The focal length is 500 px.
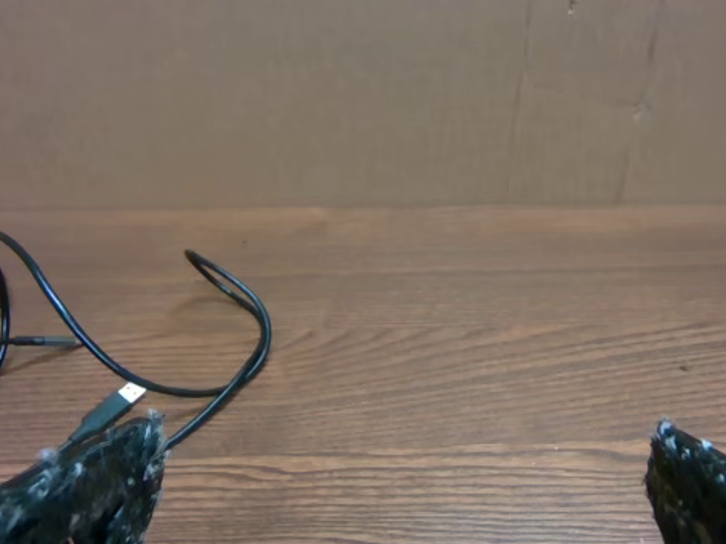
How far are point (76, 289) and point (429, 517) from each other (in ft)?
1.255

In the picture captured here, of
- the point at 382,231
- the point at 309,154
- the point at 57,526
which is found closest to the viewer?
the point at 57,526

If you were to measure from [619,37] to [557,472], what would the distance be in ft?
1.557

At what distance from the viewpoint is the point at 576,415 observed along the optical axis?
0.313 metres

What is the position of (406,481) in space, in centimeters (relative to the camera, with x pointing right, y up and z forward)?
(2.5, -11.9, 28.0)

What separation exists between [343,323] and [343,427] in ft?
0.362

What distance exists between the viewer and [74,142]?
607 millimetres

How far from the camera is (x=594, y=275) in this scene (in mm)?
460

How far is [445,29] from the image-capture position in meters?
0.527

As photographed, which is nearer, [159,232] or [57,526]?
[57,526]

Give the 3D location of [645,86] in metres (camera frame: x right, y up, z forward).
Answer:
(0.324, 0.213, 0.541)

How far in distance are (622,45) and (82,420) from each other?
1.990 ft

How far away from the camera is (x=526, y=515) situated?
25.7cm

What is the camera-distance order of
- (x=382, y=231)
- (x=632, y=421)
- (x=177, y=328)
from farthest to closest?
(x=382, y=231) > (x=177, y=328) > (x=632, y=421)

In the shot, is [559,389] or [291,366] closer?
[559,389]

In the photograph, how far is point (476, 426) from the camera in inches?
12.23

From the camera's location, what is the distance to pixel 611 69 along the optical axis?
535 millimetres

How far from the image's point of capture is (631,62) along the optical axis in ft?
1.737

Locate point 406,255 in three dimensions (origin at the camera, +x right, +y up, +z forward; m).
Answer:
(0.046, 0.016, 0.508)

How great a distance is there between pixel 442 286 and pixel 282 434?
8.07 inches

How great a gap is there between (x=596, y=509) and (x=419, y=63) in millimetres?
463

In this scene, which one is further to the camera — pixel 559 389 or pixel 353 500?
pixel 559 389

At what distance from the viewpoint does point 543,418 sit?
31.3 centimetres
